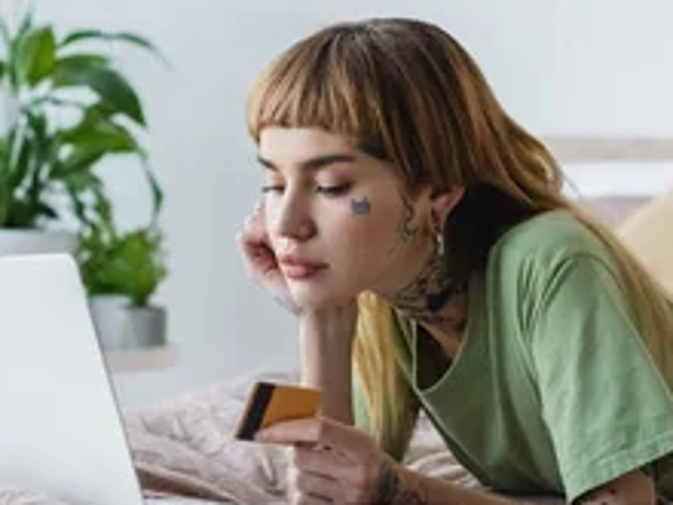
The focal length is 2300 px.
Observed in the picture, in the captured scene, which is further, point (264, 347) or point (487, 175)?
point (264, 347)

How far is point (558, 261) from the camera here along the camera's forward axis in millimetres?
1676

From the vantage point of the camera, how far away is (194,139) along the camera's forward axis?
161 inches

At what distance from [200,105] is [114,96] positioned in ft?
1.64

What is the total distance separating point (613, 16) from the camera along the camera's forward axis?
375cm

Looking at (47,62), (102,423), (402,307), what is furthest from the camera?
(47,62)

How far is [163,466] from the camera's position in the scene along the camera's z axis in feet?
6.59

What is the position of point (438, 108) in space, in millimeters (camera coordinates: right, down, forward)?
(76, -107, 1715)

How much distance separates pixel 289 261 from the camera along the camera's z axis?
1705mm

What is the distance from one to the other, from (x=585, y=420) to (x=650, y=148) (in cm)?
207

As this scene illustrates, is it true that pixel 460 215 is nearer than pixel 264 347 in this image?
Yes

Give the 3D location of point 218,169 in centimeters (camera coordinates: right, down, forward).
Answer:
(-21, -15, 407)

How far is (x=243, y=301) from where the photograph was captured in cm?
413

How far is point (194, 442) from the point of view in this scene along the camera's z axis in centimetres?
223

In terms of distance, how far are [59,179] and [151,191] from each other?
0.51 metres

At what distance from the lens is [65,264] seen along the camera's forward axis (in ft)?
4.86

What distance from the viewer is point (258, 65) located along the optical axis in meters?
4.03

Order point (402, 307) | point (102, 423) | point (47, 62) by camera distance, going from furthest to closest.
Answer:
point (47, 62) → point (402, 307) → point (102, 423)

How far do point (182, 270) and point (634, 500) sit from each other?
8.51ft

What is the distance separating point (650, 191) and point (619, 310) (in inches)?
68.8

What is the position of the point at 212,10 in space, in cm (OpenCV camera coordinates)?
(-22, -42, 405)

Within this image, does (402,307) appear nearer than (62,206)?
Yes

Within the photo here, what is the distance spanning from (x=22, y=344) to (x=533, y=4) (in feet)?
7.72
